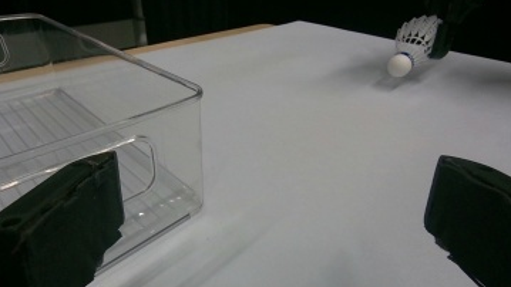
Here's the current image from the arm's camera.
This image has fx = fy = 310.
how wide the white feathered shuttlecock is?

0.041 m.

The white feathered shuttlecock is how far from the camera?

0.371 m.

